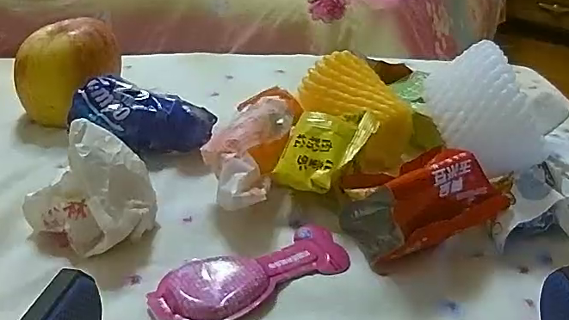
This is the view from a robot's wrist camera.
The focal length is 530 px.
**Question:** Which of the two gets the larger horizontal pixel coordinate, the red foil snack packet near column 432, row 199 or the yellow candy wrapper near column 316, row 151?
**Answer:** the red foil snack packet

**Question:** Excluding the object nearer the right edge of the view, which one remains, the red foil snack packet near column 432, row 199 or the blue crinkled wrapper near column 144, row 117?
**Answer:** the blue crinkled wrapper

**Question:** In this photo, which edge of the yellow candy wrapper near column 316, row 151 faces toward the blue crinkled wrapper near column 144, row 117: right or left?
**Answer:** left

